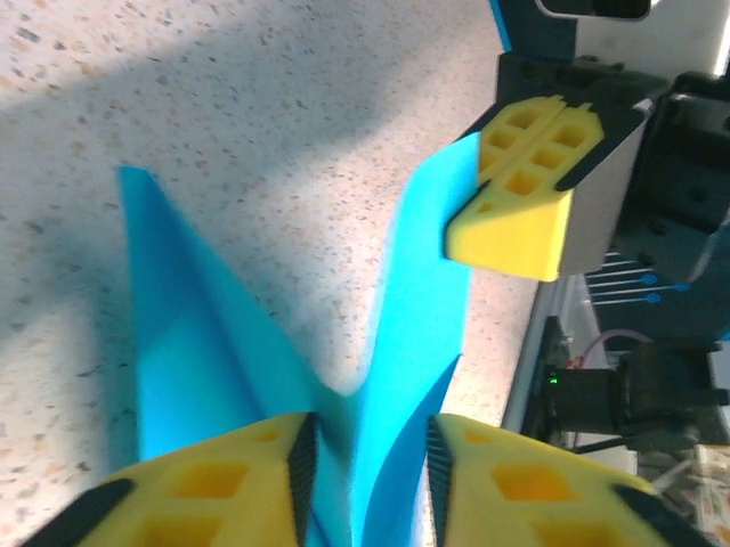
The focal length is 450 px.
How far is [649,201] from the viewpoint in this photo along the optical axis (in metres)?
0.163

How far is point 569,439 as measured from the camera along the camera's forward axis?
45.6 centimetres

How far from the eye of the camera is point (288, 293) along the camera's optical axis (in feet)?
0.641

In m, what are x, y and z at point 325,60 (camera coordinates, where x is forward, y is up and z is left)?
(0.239, 0.115, 0.021)

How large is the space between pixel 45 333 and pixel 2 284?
16mm

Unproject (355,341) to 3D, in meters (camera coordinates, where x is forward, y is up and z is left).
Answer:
(0.229, -0.035, 0.005)

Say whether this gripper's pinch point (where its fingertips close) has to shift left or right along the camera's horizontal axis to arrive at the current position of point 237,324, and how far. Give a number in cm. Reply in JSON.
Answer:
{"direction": "left", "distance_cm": 4.6}

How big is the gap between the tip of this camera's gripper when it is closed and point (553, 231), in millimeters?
85

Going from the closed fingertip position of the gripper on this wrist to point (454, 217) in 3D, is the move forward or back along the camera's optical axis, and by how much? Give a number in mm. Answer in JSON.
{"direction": "forward", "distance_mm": 50}

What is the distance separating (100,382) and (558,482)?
0.125m

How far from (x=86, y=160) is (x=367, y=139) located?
160mm

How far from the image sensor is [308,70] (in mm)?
226

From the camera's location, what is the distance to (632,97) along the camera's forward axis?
5.58 inches

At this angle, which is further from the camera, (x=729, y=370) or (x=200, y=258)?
(x=729, y=370)

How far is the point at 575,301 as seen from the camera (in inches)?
24.94

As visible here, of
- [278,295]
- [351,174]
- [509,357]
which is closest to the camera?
[278,295]

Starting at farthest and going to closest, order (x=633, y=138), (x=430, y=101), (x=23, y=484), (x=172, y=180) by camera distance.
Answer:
(x=430, y=101) > (x=172, y=180) > (x=633, y=138) > (x=23, y=484)

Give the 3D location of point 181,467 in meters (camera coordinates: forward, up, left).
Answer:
(0.067, -0.030, 0.028)

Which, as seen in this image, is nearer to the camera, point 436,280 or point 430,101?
point 436,280

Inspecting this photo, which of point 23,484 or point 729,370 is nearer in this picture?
point 23,484

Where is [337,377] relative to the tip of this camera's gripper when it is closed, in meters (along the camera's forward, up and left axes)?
(0.121, -0.016, 0.015)

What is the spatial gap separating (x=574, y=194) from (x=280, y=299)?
0.121 m

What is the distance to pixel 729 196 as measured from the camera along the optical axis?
0.475 feet

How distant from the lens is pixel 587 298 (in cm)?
70.9

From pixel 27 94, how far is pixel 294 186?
0.104 metres

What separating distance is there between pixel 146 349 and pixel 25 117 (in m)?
0.075

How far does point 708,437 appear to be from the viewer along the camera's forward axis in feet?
1.150
